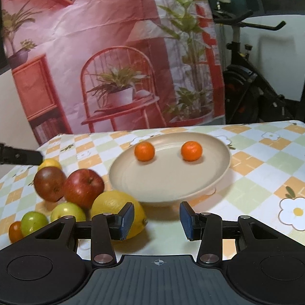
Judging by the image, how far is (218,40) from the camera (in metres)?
1.082

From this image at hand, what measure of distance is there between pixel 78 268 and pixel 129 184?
240 mm

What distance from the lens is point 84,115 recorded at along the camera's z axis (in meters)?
0.915

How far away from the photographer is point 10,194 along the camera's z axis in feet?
1.155

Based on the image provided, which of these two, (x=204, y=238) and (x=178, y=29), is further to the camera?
(x=178, y=29)

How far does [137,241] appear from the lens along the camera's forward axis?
19.1 cm

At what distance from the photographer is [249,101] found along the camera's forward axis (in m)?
1.094

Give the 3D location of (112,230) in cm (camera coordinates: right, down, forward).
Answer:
(-2.3, 4.4, 9.4)

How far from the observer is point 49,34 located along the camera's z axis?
2.168 ft

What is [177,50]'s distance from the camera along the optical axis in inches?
37.97

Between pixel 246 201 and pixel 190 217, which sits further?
pixel 246 201

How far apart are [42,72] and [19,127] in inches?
20.84

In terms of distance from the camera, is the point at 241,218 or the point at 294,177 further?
the point at 294,177

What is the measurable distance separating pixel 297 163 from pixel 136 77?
0.899 metres

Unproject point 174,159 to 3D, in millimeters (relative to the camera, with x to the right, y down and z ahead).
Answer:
(39, 12, 319)

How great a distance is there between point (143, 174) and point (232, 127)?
255 millimetres

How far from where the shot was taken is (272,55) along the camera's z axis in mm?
978
